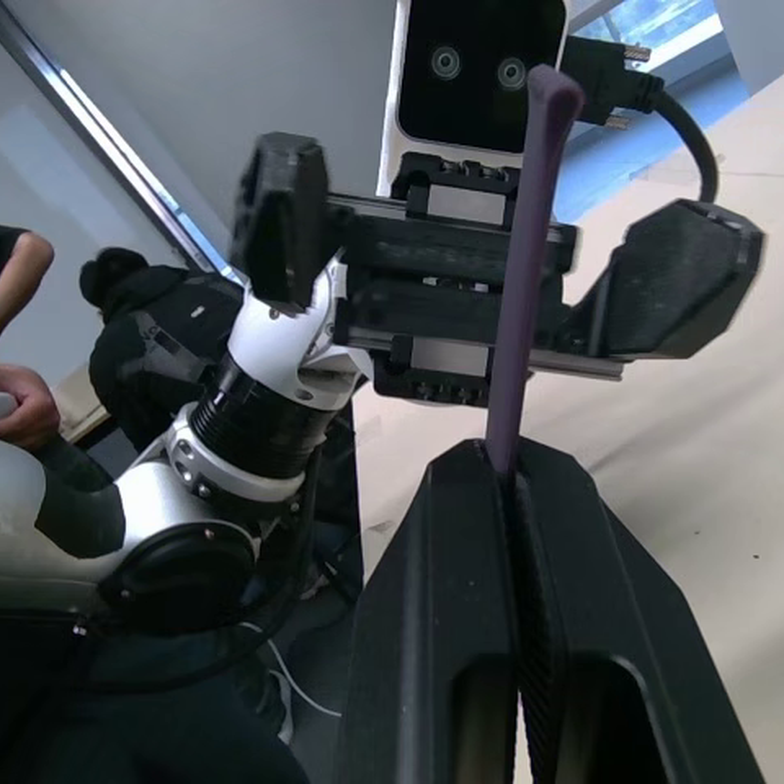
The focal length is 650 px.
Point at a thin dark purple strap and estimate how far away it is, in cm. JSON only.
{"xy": [554, 97], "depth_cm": 7.0}
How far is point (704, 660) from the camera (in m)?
0.06
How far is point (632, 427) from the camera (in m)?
0.34
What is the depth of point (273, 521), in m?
0.28
